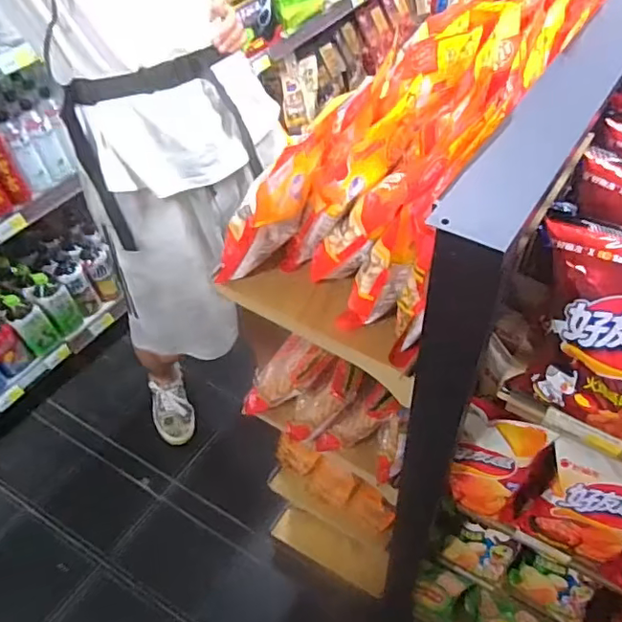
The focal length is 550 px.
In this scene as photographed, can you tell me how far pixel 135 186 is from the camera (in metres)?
1.019

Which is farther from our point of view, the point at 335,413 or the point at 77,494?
the point at 77,494

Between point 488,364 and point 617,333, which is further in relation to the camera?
point 488,364

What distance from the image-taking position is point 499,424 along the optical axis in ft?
2.168

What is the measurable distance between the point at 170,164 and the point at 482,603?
1.121 metres

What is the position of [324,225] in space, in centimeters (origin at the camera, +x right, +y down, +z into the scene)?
(2.1, -9.2, 63.1)

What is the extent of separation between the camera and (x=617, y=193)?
0.494 metres

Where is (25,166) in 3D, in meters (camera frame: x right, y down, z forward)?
(-0.760, -0.382, 1.677)

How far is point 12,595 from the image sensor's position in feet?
5.863

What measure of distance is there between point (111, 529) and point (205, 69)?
1.306 m

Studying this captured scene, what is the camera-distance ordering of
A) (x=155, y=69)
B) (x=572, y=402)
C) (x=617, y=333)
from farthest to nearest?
(x=155, y=69)
(x=572, y=402)
(x=617, y=333)

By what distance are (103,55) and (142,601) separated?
134.2 cm

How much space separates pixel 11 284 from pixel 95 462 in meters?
0.615

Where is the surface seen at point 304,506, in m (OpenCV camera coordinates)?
(-0.007, 0.434, 1.188)

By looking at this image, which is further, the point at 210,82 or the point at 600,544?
the point at 210,82

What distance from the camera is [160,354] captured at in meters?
1.378

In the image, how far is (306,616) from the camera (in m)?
1.412

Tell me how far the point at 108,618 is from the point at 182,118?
130.9 centimetres

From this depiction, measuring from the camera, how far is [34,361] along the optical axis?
6.189ft

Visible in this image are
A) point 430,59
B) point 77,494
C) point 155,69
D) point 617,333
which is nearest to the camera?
point 617,333

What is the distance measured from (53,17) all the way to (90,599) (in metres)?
1.387

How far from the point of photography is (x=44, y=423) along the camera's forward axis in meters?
1.942

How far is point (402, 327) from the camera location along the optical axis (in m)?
0.601
